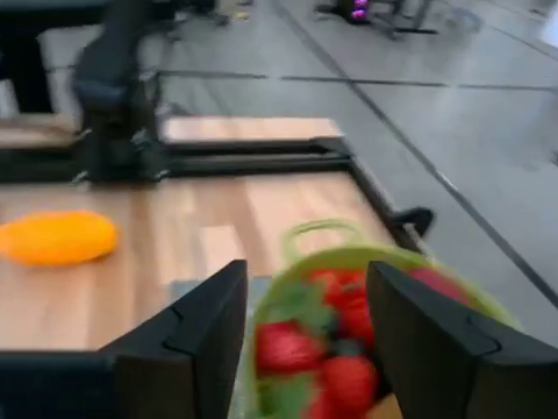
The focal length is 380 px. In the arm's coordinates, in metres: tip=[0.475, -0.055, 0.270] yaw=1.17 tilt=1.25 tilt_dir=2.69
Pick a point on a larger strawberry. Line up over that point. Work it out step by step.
Larger strawberry: pixel (288, 350)
Where the gripper would land: (271, 398)
Offset right in the picture ≈ 0.007 m
Offset up in the picture ≈ 0.018 m
Picture right, in the arm's axes = (cos(yaw), sin(yaw)) = (cos(1.17), sin(1.17)) = (0.390, 0.921)
Picture up, in the arm's axes = (-sin(yaw), cos(yaw)) = (-0.921, 0.390)
Move = offset right · picture right + offset up · picture up = 0.007 · (0.390, 0.921) + 0.018 · (-0.921, 0.390) = (-0.014, 0.013) m
Target = tip + move = (0.475, -0.055) + (-0.014, 0.013) = (0.461, -0.042) m
Length of the move = √((-0.014)² + 0.013²) = 0.019 m
Lined up before the move (within 0.02 m)? 0.019 < 0.02, so yes
